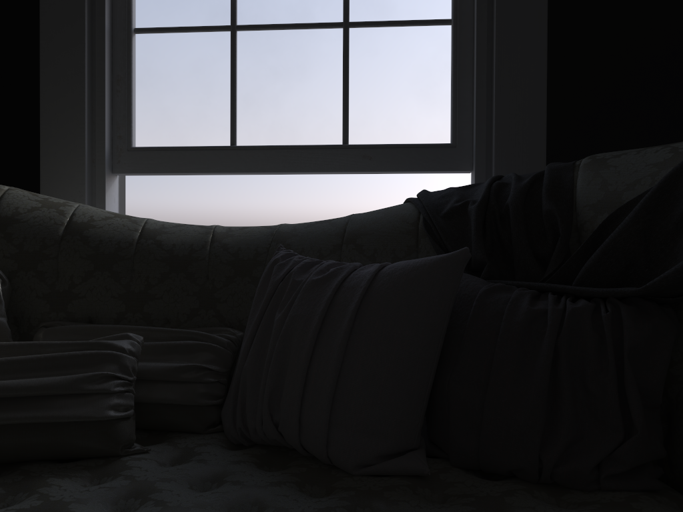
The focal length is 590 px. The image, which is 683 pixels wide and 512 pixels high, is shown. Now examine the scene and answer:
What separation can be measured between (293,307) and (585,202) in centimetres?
72

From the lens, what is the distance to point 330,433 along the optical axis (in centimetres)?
112

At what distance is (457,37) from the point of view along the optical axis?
2154mm

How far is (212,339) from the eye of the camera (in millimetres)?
1450

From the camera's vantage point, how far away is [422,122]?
219 centimetres

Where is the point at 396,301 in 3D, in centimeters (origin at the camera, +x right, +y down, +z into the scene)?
(11, 7, 118)

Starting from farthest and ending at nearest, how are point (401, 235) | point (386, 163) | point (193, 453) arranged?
point (386, 163)
point (401, 235)
point (193, 453)

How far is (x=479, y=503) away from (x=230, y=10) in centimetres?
198

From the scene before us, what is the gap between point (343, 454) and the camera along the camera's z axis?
3.62 feet

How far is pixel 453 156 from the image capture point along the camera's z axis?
2.16 metres

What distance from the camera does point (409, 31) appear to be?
2.19 metres

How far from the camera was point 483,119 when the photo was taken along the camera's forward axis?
6.87 ft

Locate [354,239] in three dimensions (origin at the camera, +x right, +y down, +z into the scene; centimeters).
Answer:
(4, -8, 160)

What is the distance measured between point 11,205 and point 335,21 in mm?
1295

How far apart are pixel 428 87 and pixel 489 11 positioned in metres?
0.33

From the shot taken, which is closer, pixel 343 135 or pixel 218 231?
pixel 218 231

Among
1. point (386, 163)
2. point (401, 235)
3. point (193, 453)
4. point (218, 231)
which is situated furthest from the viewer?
point (386, 163)

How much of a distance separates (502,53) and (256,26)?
0.91m

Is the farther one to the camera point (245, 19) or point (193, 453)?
point (245, 19)

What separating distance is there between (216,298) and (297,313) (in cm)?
41

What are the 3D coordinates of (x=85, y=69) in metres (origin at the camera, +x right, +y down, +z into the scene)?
(-0.95, -0.73, 2.19)

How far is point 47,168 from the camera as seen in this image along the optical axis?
2.20 meters

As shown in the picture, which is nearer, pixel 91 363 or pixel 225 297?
pixel 91 363
